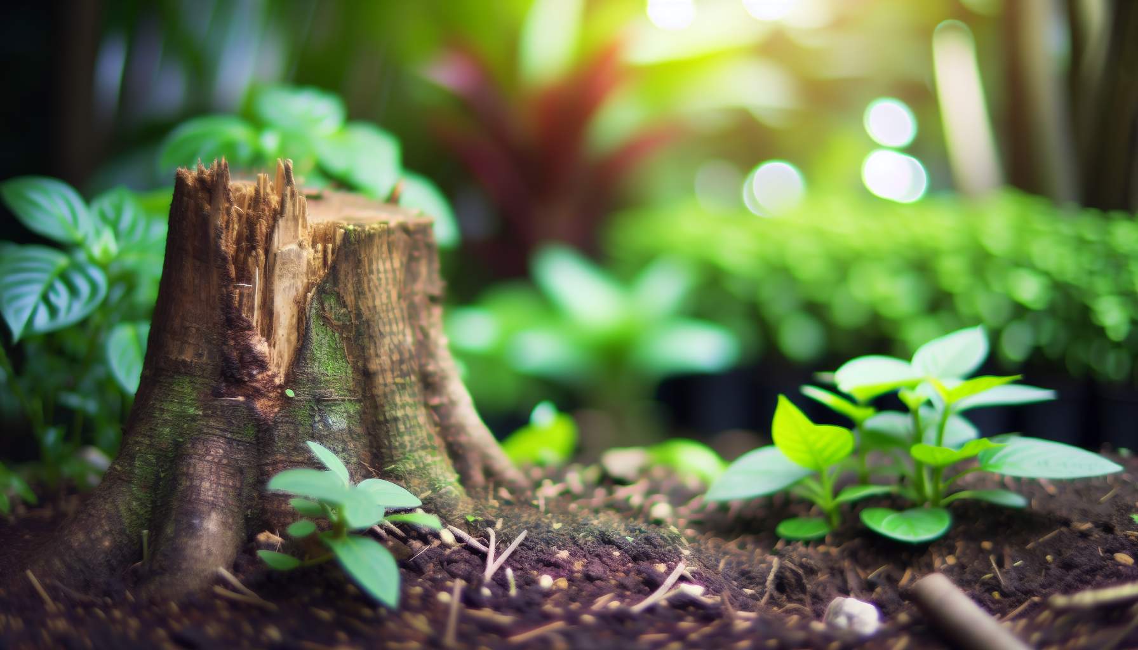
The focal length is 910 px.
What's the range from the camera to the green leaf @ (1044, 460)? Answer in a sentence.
The camera's distance to the green leaf @ (1044, 460) comes out to 47.9 cm.

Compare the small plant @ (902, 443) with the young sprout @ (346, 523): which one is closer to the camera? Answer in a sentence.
Comparing how far the small plant @ (902, 443) and the young sprout @ (346, 523) are from the camera, the nearer is the young sprout.

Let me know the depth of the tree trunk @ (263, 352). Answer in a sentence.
Along the camera's viewing axis, the tree trunk @ (263, 352) is 45.8 cm out.

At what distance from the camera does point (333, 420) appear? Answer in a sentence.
In this image, the depth of point (333, 420) is roughly 47.2 cm.

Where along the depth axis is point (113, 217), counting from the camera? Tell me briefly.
Point (113, 217) lies at roughly 55.4 cm from the camera.

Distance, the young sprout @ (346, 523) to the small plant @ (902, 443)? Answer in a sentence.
The actual distance between the young sprout @ (346, 523) and the small plant @ (902, 443) is close to 32.2 cm.

